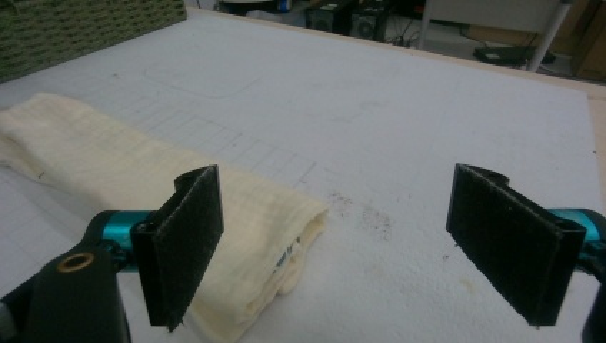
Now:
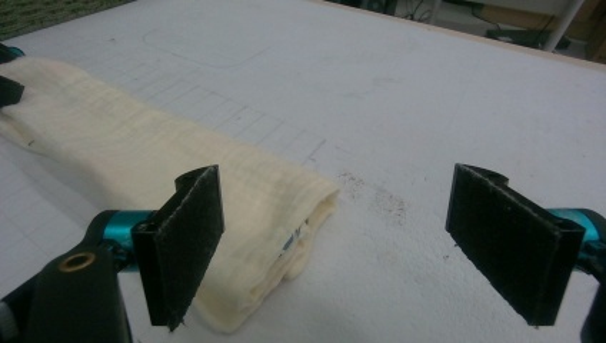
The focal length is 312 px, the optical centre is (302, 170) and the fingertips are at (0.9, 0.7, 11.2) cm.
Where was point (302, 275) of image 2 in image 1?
[294, 290]
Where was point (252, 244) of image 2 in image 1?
[248, 263]
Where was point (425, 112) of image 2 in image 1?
[409, 133]
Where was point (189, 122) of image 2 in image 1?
[188, 151]
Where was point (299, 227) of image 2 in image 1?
[291, 245]
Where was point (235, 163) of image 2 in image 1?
[231, 188]
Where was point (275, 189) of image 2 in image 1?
[268, 211]
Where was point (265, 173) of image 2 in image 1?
[259, 196]
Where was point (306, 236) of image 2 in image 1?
[298, 254]
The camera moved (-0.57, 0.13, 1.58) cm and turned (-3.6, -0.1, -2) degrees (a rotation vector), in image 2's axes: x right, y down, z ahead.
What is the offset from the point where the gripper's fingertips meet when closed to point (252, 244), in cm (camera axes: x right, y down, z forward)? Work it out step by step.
In image 1: (248, 263)
Lens distortion: small
Without the rotation = (248, 263) rotated by (3.6, 0.1, 2) degrees = (247, 240)
Parallax in x = 247 - 252 = -5 px, too small to triangulate
Estimated depth ≈ 14.9 cm
Right of the camera = (x - centre x) · depth / focal length = (252 - 302) · 14.9 / 312 = -2.4 cm
Down from the camera = (y - centre y) · depth / focal length = (244 - 170) · 14.9 / 312 = 3.5 cm
From the fingertips = (right, down, depth) - fingertips = (-2.4, 3.5, 14.9) - (0.9, 0.7, 11.2) = (-3.3, 2.8, 3.7) cm
Between the fingers? no
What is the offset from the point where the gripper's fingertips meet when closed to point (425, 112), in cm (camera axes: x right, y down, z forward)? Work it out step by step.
In image 1: (409, 133)
Lens distortion: small
Without the rotation = (409, 133) rotated by (3.6, 0.1, 2) degrees = (412, 117)
Parallax in x = 412 - 425 = -13 px
Pixels from centre = 412 - 302 = 110 px
Depth = (focal length · move right - pixels from centre · move ahead) / parallax = (312 · (-0.57) - 110 · 1.58) / (-13) = (-177.84 - 173.8) / (-13) = -351.64 / (-13) = 27.0 cm
Right of the camera = (x - centre x) · depth / focal length = (425 - 302) · 27.0 / 312 = 10.6 cm
Down from the camera = (y - centre y) · depth / focal length = (112 - 170) · 27.0 / 312 = -5.0 cm
From the fingertips = (right, down, depth) - fingertips = (10.6, -5.0, 27.0) - (0.9, 0.7, 11.2) = (9.7, -5.7, 15.8) cm
Between the fingers? no
